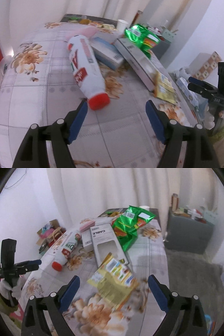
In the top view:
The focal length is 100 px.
Q: From where this photo was taken, how far away is the floral tablecloth near 35,94?
(A) 7.8 cm
(B) 16.0 cm
(C) 33.0 cm
(D) 67.8 cm
A: (B)
Q: From where this photo was taken, how far away is the white bottle near 84,67?
(A) 4.0 cm
(B) 6.7 cm
(C) 11.2 cm
(D) 18.8 cm
A: (D)
Q: From where this photo was taken, how far away is the paper cup near 121,25?
(A) 59.7 cm
(B) 96.0 cm
A: (A)
Q: Does a 3.5 cm opening suffice to grasp the white bottle near 84,67 across its width?
(A) No
(B) Yes
A: (A)
Q: How long would a straight line from the paper cup near 121,25 to the floral tablecloth near 35,94 be?
(A) 32.1 cm
(B) 62.5 cm
A: (B)
